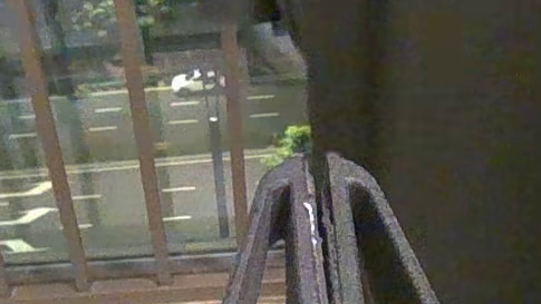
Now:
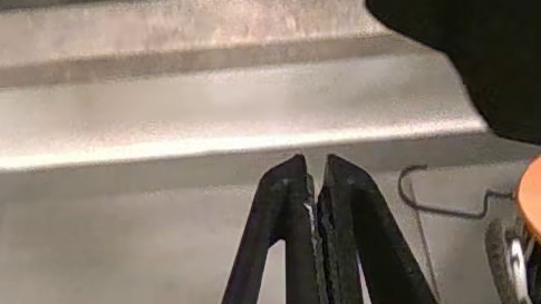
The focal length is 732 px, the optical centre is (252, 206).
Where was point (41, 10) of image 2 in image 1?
out of view
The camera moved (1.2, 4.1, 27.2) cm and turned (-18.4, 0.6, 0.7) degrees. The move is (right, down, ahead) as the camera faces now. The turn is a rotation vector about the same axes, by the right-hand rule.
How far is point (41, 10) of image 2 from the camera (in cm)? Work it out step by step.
Match in image 1: out of view, so can't triangulate
Estimated depth ≈ 85.7 cm
